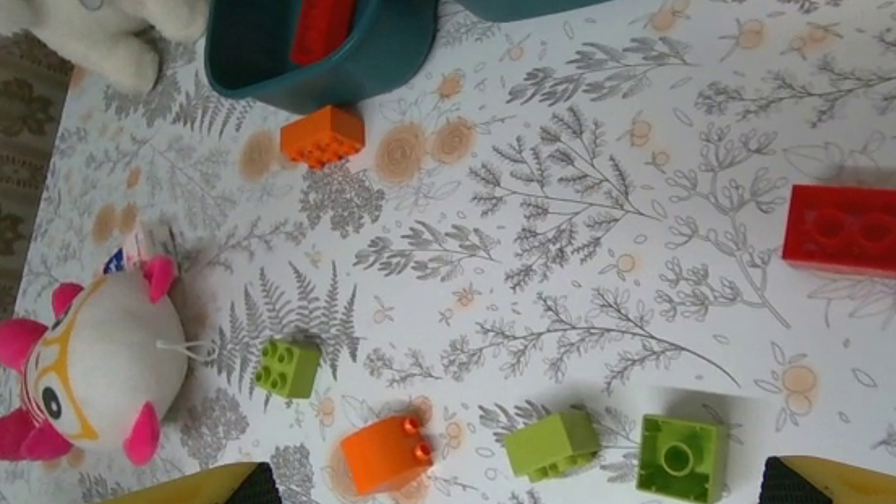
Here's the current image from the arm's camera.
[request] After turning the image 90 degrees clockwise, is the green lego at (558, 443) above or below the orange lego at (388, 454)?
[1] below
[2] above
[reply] 1
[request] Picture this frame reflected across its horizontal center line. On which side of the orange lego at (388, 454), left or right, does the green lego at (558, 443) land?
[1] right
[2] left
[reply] 1
